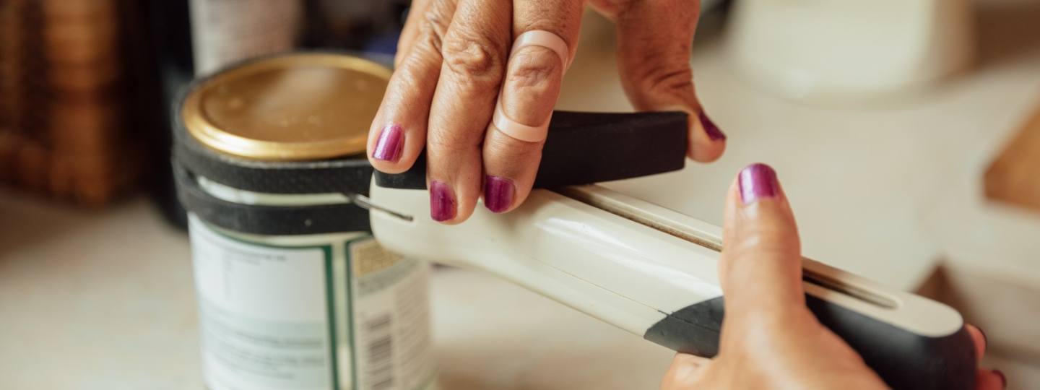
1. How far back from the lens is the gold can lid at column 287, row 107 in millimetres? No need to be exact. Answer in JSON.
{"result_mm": 509}
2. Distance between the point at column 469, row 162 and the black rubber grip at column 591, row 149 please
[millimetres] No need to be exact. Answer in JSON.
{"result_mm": 39}
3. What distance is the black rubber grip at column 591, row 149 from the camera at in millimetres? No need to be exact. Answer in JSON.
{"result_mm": 451}
